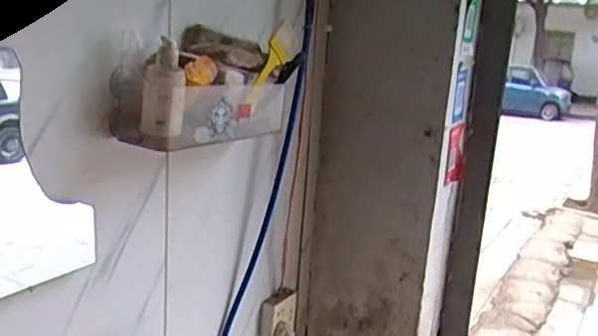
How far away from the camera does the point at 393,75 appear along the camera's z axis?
1071 millimetres

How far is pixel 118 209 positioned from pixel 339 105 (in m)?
0.537

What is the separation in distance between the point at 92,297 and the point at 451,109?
730mm

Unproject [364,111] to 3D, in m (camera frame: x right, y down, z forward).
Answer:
(0.125, -0.108, 1.116)

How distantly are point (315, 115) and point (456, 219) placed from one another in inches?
16.81

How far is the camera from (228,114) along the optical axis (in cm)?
74.5

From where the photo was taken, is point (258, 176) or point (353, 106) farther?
point (353, 106)

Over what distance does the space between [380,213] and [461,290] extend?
1.342 feet

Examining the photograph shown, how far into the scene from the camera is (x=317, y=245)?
1.234m

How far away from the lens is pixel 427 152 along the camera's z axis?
108.6cm

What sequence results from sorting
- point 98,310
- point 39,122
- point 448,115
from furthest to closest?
point 448,115, point 98,310, point 39,122

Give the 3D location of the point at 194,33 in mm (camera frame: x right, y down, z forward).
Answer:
(-135, -174, 751)

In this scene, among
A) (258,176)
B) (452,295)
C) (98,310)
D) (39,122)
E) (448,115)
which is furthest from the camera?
(452,295)

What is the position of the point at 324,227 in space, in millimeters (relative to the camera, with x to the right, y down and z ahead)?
(53, 124, 1218)

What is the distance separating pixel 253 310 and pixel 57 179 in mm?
550

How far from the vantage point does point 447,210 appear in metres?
1.239

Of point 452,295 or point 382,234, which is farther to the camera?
point 452,295

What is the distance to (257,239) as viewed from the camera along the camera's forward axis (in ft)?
3.350

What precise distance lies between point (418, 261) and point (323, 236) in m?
0.202

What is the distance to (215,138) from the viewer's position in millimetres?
725

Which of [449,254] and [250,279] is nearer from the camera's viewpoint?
[250,279]

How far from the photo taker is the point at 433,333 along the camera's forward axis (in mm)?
1353

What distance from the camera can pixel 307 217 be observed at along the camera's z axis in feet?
3.898
